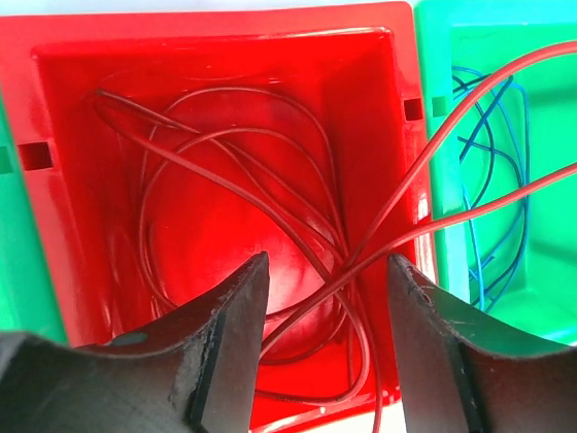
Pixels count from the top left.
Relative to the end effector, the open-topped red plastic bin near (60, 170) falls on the left.
